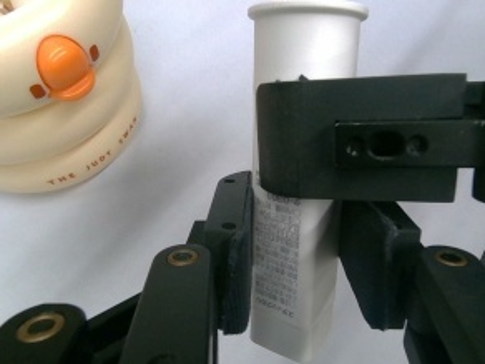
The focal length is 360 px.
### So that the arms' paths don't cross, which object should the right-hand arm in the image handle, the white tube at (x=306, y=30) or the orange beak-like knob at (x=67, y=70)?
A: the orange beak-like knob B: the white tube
B: the white tube

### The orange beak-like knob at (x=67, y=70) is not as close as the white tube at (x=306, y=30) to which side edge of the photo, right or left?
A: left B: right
B: right

